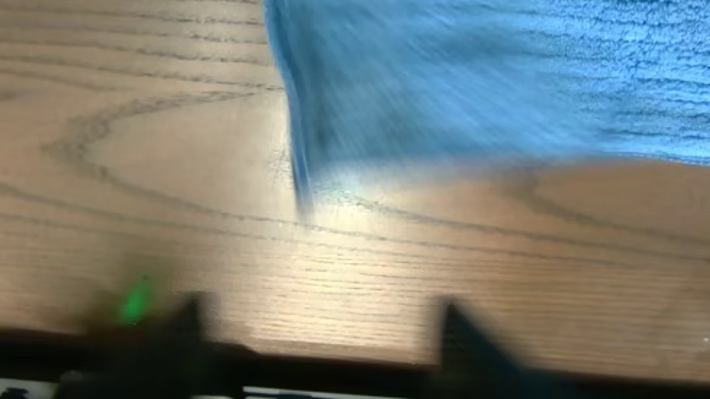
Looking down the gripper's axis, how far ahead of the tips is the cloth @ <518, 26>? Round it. Still 9 cm.
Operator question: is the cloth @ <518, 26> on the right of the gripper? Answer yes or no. Yes
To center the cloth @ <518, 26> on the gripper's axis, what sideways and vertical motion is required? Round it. It's 7 cm right and 4 cm up.
